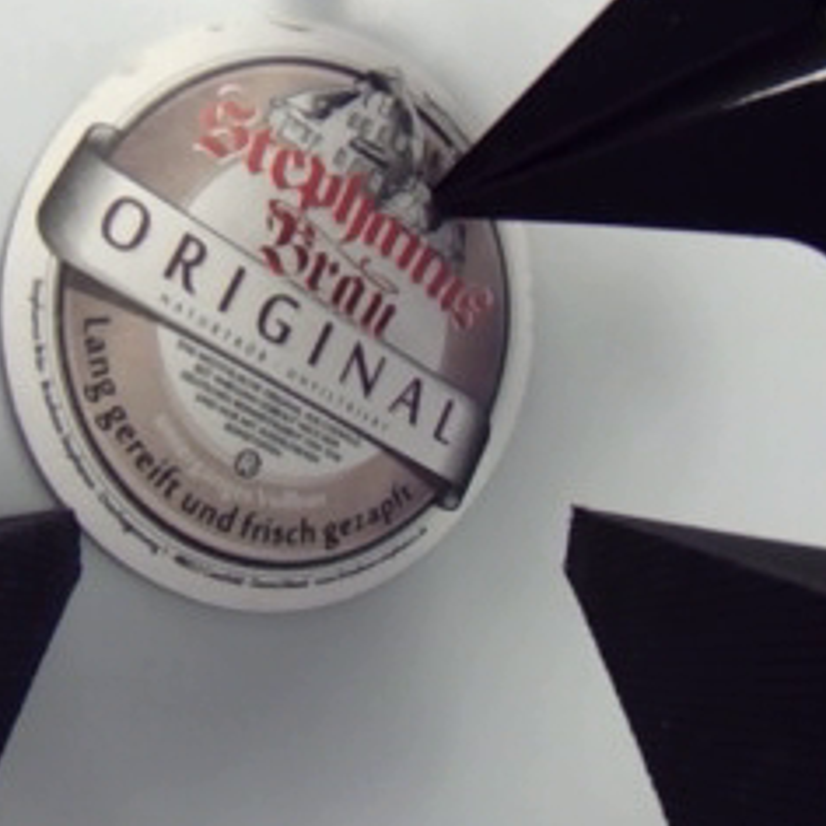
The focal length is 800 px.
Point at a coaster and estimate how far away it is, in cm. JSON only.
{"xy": [253, 327], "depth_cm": 12.7}
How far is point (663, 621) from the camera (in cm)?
7.8
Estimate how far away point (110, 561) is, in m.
0.117
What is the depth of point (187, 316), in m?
0.122
